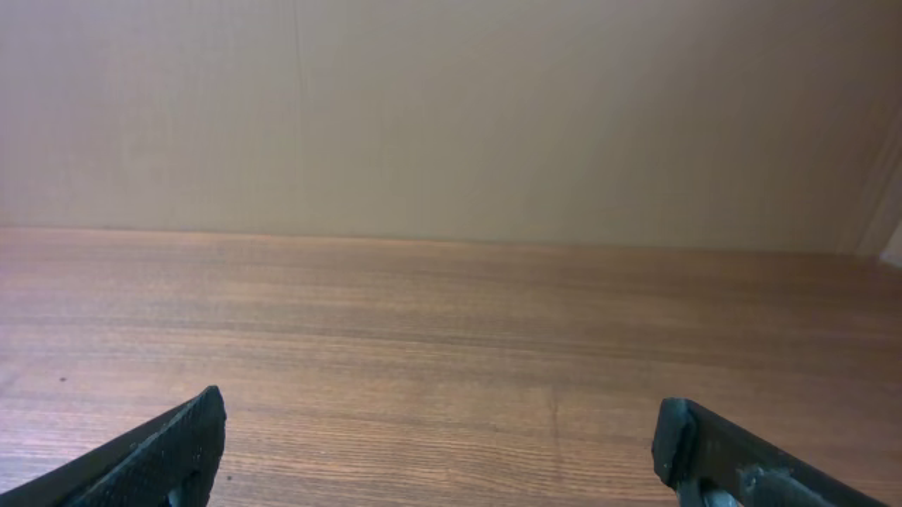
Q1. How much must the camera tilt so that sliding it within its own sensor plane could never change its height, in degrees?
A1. 64

